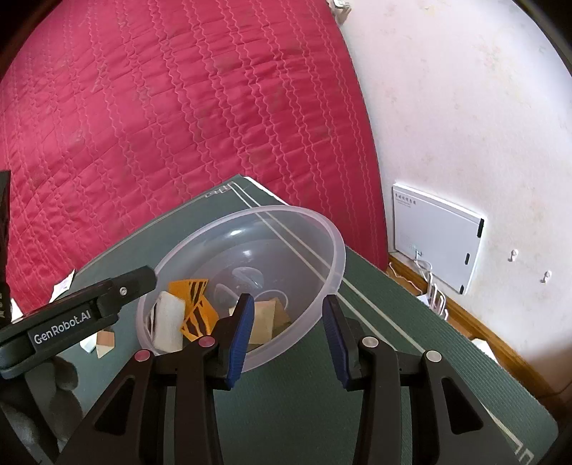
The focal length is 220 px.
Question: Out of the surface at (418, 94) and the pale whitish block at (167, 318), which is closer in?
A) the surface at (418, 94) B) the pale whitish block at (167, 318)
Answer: B)

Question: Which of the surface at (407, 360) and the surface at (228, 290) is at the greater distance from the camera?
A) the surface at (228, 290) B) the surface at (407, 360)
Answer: A)

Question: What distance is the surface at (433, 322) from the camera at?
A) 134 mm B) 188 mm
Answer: A)

